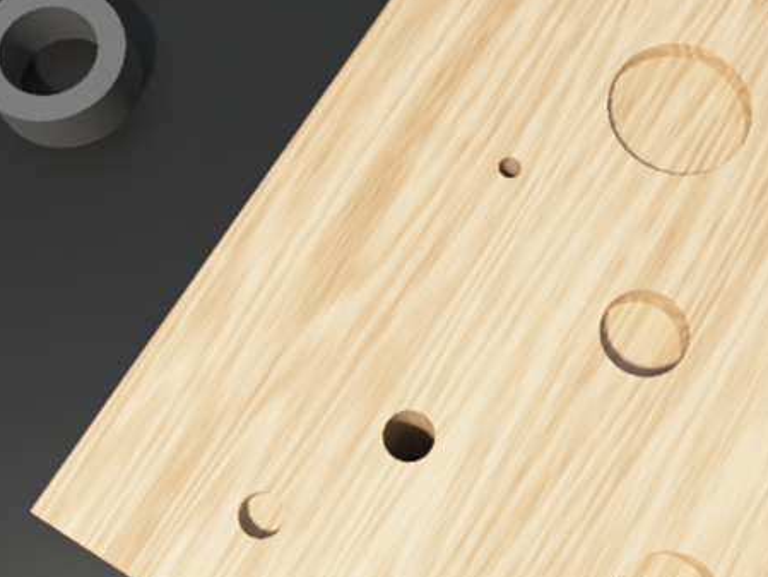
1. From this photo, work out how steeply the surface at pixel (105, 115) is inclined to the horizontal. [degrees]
90 deg.
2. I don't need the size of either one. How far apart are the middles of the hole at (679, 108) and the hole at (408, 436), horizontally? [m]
0.11 m.
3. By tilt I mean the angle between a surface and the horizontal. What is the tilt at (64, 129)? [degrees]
90 deg.
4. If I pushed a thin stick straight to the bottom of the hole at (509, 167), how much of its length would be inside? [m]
0.01 m.
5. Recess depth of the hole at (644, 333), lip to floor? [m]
0.01 m.
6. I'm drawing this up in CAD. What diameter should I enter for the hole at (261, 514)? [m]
0.01 m.
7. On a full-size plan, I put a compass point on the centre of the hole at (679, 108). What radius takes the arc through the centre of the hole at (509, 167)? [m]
0.05 m.
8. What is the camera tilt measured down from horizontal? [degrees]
72 deg.
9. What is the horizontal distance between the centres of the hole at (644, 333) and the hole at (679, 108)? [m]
0.06 m.
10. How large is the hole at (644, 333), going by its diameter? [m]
0.02 m.
